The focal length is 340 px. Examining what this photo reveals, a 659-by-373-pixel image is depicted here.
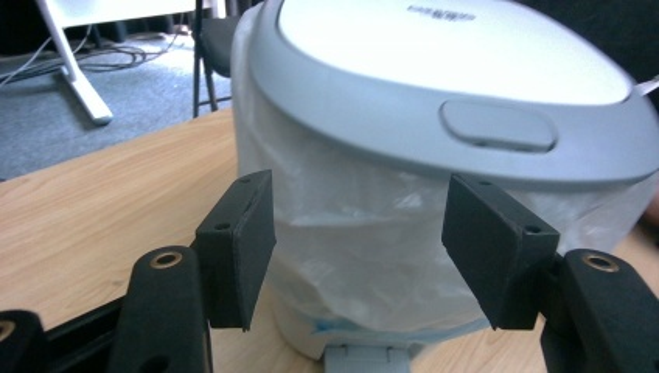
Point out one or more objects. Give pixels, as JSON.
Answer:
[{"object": "loose clear plastic bag", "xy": [366, 257]}]

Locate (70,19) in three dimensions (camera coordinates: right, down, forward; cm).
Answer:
(-108.6, -70.4, 140.6)

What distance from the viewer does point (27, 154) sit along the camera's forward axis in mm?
1227

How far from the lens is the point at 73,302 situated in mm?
294

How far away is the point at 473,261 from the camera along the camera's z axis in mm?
86

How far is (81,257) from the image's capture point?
32.6 centimetres

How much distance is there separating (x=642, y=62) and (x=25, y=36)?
95.73 inches

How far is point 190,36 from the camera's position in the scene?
2.06m

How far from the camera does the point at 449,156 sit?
0.11 metres

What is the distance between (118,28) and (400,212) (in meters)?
2.20

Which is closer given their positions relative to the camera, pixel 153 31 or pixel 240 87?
pixel 240 87

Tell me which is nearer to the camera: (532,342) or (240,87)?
(240,87)

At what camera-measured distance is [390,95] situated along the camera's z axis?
120 millimetres

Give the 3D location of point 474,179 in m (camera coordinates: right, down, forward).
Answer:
(0.043, -0.002, 0.101)

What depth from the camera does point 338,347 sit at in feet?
0.89

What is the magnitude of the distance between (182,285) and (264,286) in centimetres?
28.3

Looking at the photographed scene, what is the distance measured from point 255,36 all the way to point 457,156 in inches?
3.98

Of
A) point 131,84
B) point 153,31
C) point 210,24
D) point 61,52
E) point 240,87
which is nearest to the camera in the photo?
point 240,87
